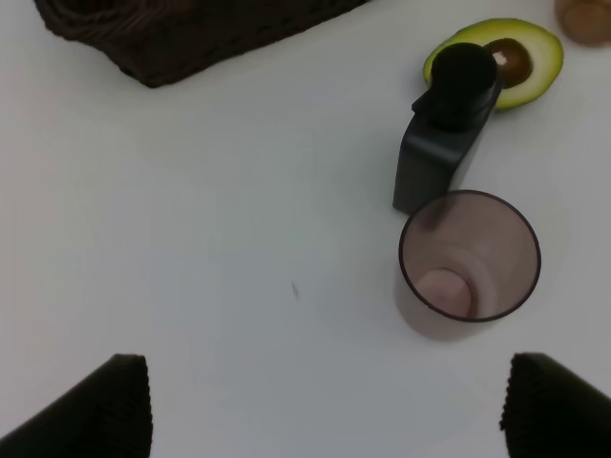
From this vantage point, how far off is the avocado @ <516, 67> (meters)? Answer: Roughly 0.385 meters from the viewpoint.
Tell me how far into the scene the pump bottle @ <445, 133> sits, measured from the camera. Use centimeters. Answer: 30.6 centimeters or so.
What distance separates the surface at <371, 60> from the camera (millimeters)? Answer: Around 443 millimeters.
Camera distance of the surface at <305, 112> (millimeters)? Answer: Estimated at 432 millimeters.
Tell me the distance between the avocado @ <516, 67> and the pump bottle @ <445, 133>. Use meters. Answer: 0.116 meters
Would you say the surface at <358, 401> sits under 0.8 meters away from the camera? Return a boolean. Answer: true
